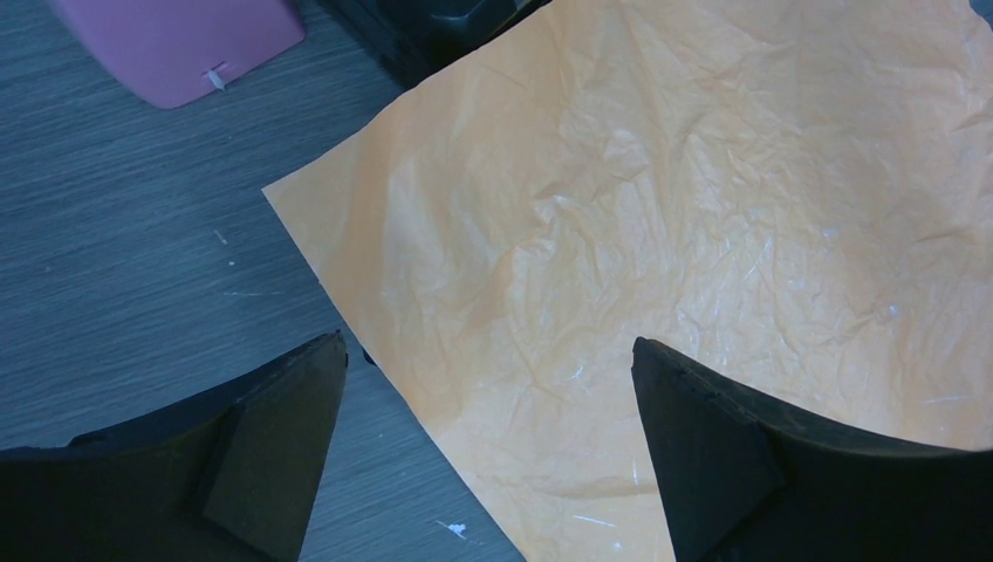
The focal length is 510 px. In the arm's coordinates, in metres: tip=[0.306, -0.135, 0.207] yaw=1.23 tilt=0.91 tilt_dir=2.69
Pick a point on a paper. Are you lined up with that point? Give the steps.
Paper: pixel (684, 172)
Going straight down, the gripper lands at: (456, 321)
Error right in the image: about 0.161 m
Error up in the image: about 0.100 m
Image right, in the arm's axes = (cos(yaw), sin(yaw)) = (cos(1.23), sin(1.23)) = (0.334, 0.942)
Image up, in the arm's axes = (-sin(yaw), cos(yaw)) = (-0.942, 0.334)
Move = error right * image right + error up * image up = 0.161 * (0.334, 0.942) + 0.100 * (-0.942, 0.334) = (-0.040, 0.185) m
New position = tip + move = (0.306, -0.135) + (-0.040, 0.185) = (0.266, 0.050) m
Distance to move = sqrt((-0.040)^2 + 0.185^2) = 0.189 m
Lined up (within 0.02 m)? 0.189 >= 0.02, so no
